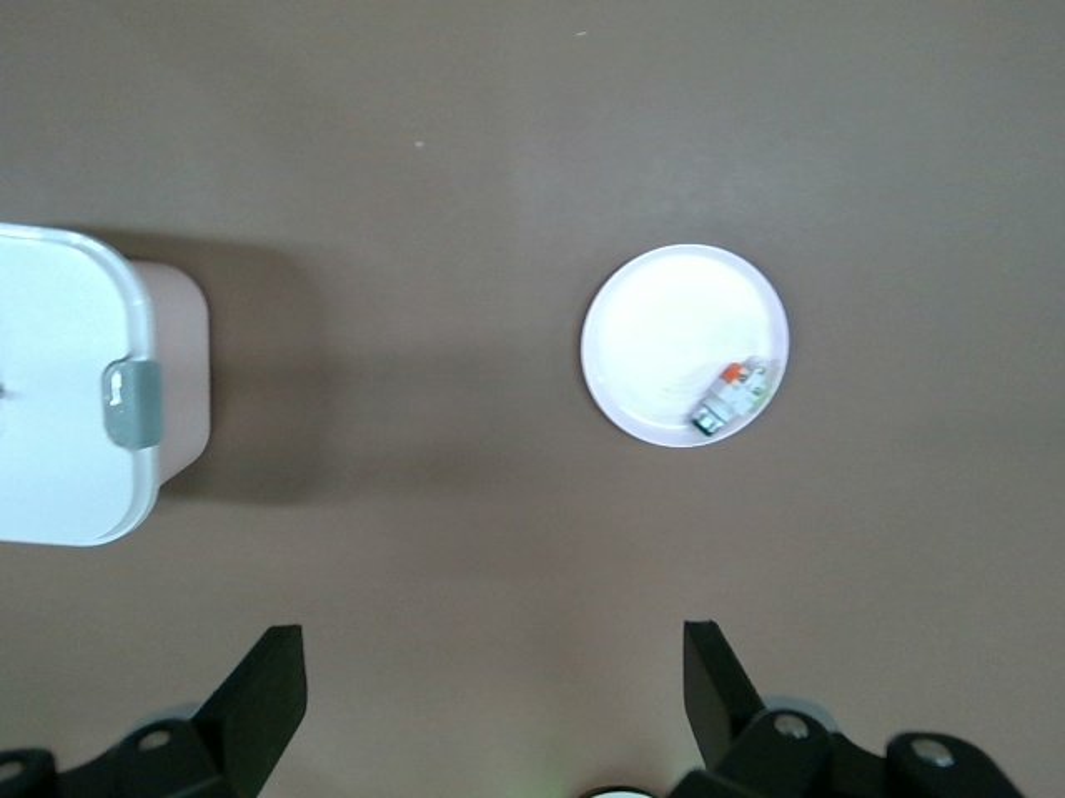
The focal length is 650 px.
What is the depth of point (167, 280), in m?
0.535
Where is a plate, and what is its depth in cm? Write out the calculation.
Position in the image: (686, 311)
Opposite edges: (581, 345), (787, 345)
Apparent size = 787 - 581 = 206 px
Real size: about 18.7 cm
Depth = focal length * real size / apparent size = 650 * 18.7 / 206 = 59.0 cm
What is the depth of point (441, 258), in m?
0.591
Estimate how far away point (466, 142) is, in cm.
57.0
